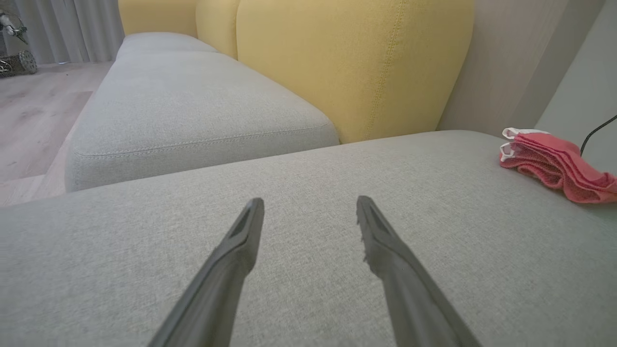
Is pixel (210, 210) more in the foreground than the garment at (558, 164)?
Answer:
yes
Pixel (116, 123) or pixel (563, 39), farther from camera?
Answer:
pixel (563, 39)
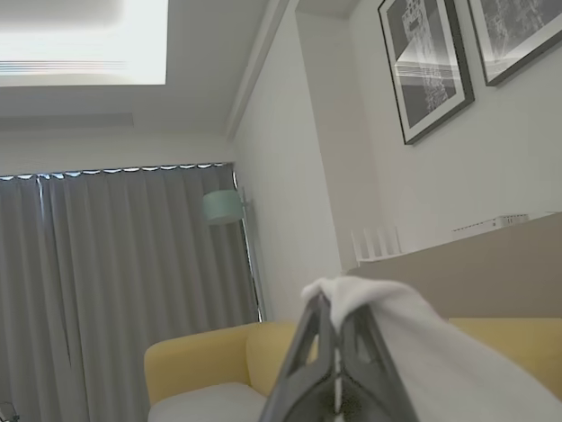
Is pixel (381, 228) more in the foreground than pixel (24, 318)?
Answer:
yes
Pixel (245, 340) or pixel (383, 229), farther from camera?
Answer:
pixel (245, 340)
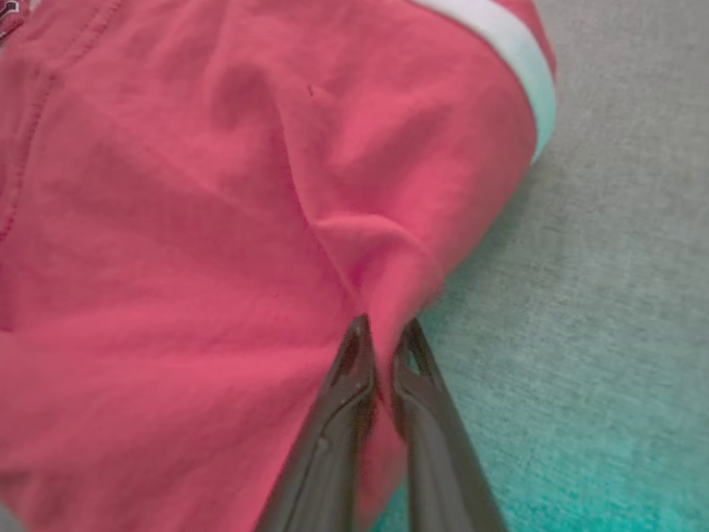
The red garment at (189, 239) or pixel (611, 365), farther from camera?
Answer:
red garment at (189, 239)
